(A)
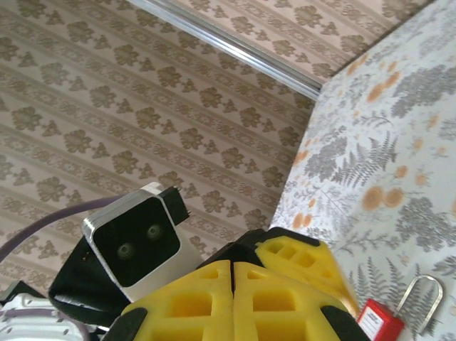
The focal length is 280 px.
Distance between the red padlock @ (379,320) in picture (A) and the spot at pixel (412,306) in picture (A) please 3.7 cm.
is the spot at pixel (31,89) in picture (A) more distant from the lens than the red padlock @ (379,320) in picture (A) Yes.
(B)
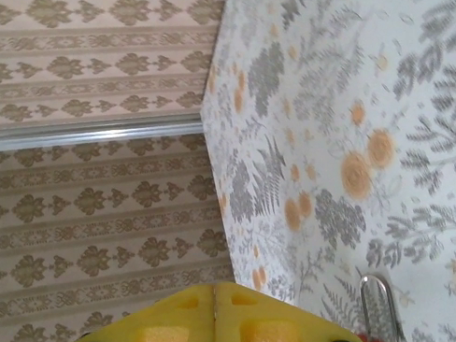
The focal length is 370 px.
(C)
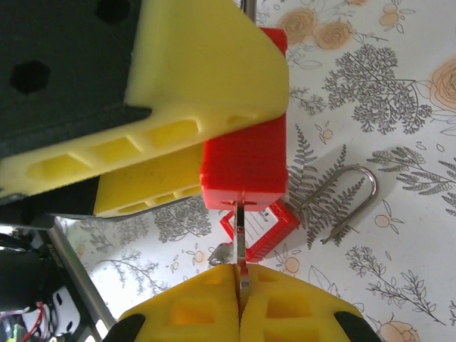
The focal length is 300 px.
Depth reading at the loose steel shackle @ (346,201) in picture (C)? 20.0 cm.
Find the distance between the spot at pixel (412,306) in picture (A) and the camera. 29.0 cm.
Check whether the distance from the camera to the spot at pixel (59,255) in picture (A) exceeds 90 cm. No.
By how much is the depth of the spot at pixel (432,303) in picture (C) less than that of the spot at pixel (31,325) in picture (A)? 16.9 cm.
